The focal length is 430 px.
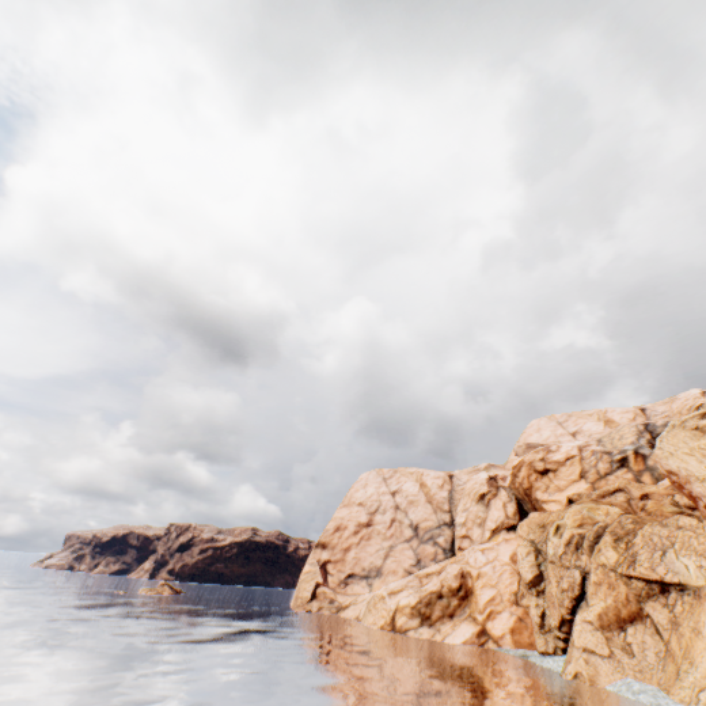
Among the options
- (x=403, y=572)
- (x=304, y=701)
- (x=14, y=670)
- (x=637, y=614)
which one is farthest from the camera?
(x=403, y=572)

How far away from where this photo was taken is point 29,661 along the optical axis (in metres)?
28.1

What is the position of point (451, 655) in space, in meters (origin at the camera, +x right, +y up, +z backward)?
(9.43, -29.26, -41.52)

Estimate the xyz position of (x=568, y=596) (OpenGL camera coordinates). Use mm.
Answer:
(20075, -22972, -40648)

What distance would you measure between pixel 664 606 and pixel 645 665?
17.8 ft

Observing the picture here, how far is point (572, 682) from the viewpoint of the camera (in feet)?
112

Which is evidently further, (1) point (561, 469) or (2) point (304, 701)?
(1) point (561, 469)

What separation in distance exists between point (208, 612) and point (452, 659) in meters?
35.8

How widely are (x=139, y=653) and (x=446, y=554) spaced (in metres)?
57.2

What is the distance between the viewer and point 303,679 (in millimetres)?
29032

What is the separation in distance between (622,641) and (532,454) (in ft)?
107

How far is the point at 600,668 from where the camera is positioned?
3447cm

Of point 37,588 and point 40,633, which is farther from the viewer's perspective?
point 37,588

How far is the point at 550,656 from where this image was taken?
41.4 meters

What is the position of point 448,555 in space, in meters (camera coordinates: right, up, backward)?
(16.99, -36.56, -77.24)

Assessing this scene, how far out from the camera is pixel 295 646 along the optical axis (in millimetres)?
39875

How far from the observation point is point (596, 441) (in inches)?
2634

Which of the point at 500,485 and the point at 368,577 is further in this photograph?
the point at 368,577

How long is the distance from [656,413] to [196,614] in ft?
270

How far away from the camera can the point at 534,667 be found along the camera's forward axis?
38.8m

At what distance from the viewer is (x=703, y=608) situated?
3377 cm

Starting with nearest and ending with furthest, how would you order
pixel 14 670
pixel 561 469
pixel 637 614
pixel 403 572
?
1. pixel 14 670
2. pixel 637 614
3. pixel 561 469
4. pixel 403 572

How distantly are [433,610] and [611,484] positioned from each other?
94.4 ft
